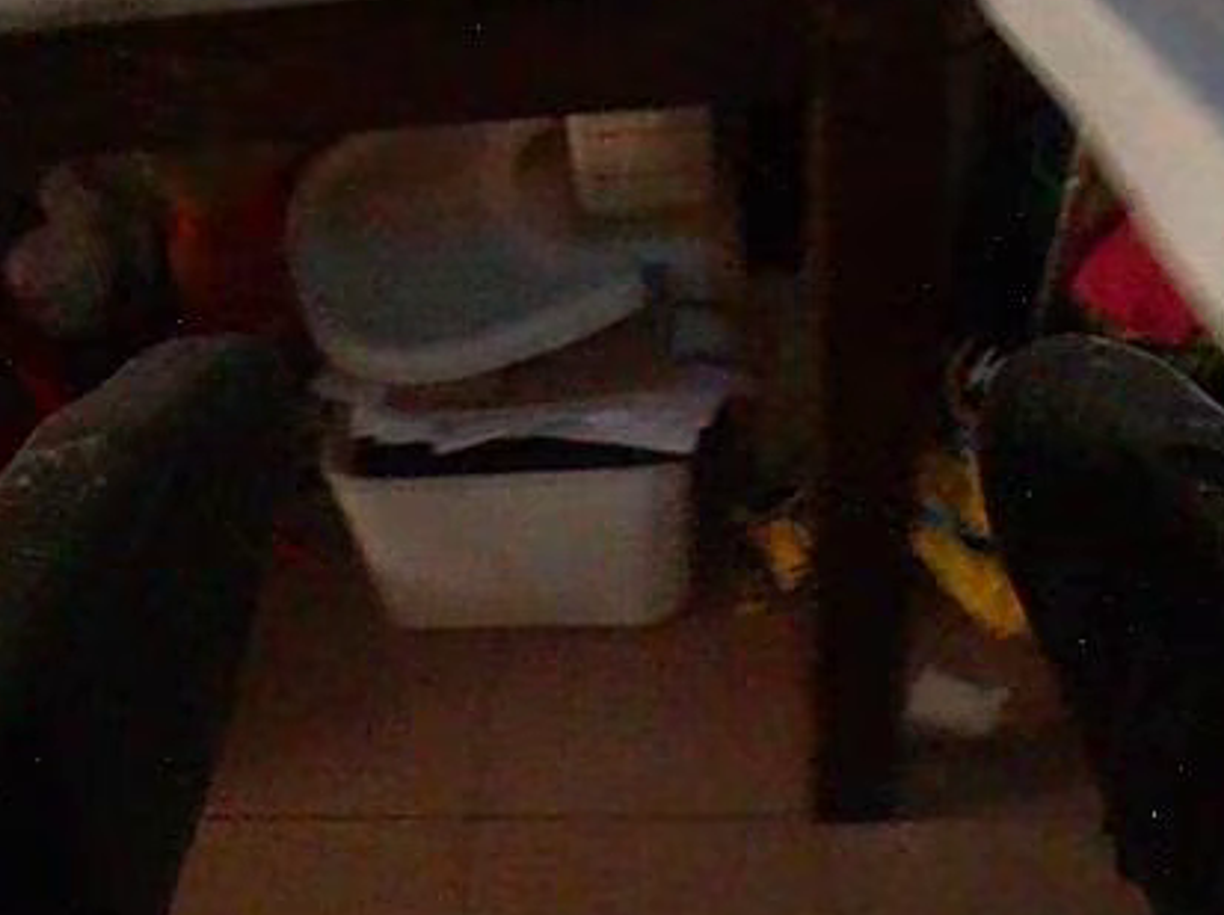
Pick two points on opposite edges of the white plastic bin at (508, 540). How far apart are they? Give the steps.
Physical size ~ 27.1 cm
Opposite edges: (353, 533), (687, 550)
Size in pixels = sqrt((687 - 353)**2 + (550 - 533)**2) = 334 px
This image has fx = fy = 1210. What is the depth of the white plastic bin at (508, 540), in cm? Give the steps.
Distance from the camera = focal length * physical size / size in pixels = 1210 * 27.1 / 334 = 98.2 cm
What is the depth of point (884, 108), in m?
0.516
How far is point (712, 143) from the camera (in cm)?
105.2
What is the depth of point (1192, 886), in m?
0.071
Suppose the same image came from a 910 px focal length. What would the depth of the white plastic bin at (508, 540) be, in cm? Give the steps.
Distance from the camera = focal length * physical size / size in pixels = 910 * 27.1 / 334 = 73.8 cm
